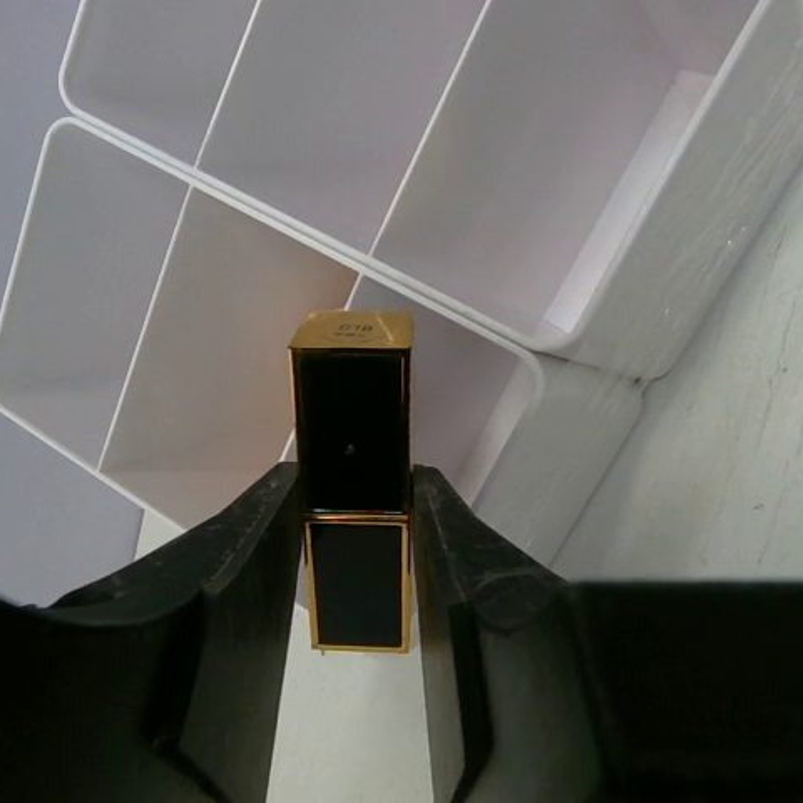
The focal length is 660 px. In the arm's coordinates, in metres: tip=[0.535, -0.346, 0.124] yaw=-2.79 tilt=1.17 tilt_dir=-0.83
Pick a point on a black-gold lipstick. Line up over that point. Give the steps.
Black-gold lipstick: at (348, 355)
Spot straight below the gripper: (355, 481)
Offset right in the picture ~ 0.019 m
Offset up in the picture ~ 0.024 m
Picture right, in the arm's axes = (cos(yaw), sin(yaw)) = (cos(-2.79), sin(-2.79)) = (-0.939, -0.344)
Picture up, in the arm's axes = (-sin(yaw), cos(yaw)) = (0.344, -0.939)
Move = offset right * picture right + offset up * picture up = 0.019 * (-0.939, -0.344) + 0.024 * (0.344, -0.939) = (-0.010, -0.029) m
Target = tip + move = (0.535, -0.346) + (-0.010, -0.029) = (0.525, -0.375) m
Distance to move = sqrt((-0.010)**2 + (-0.029)**2) = 0.031 m
Lined up already (within 0.02 m)? 0.031 >= 0.02, so no
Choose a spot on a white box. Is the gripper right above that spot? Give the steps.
White box: at (556, 171)
Spot straight below the gripper: (355, 481)
Offset right in the picture ~ 0.024 m
Offset up in the picture ~ 0.089 m
Picture right, in the arm's axes = (cos(yaw), sin(yaw)) = (cos(-2.79), sin(-2.79)) = (-0.939, -0.344)
Picture up, in the arm's axes = (-sin(yaw), cos(yaw)) = (0.344, -0.939)
Move = offset right * picture right + offset up * picture up = 0.024 * (-0.939, -0.344) + 0.089 * (0.344, -0.939) = (0.008, -0.092) m
Target = tip + move = (0.535, -0.346) + (0.008, -0.092) = (0.543, -0.438) m
Distance to move = sqrt(0.008**2 + (-0.092)**2) = 0.092 m
Lined up (within 0.02 m)? 0.092 >= 0.02, so no
